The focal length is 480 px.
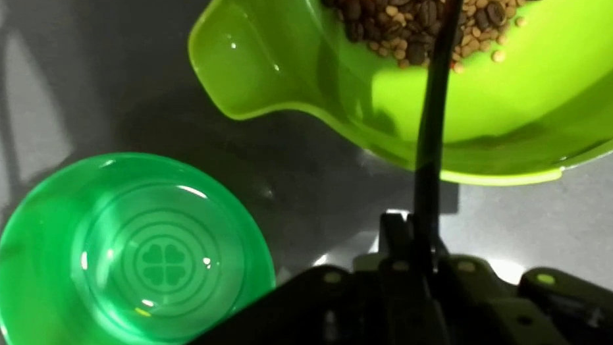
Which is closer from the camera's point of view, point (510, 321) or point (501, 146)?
point (510, 321)

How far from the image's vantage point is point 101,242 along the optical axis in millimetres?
247

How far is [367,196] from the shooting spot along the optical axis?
0.252 m

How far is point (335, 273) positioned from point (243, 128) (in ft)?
0.472

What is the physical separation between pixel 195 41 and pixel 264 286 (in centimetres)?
11.4

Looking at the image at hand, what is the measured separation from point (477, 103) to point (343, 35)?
72mm

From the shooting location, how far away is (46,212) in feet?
0.715

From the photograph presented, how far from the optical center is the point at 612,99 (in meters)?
0.188

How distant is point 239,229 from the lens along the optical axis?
0.240 meters

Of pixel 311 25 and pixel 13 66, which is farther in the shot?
pixel 13 66

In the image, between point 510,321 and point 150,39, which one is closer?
point 510,321

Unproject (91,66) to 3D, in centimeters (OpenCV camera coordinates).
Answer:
(-10.7, -5.3, 24.7)

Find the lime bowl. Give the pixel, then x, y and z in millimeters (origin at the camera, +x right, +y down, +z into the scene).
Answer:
(565, 110), at (111, -26, 206)

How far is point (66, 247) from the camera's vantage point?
23.6 centimetres

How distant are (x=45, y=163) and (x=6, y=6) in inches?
3.06

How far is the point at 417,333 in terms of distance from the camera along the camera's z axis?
90 mm

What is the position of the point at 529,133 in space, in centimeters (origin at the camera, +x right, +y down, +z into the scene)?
(9.5, -1.7, 20.5)

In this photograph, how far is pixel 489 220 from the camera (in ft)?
0.827
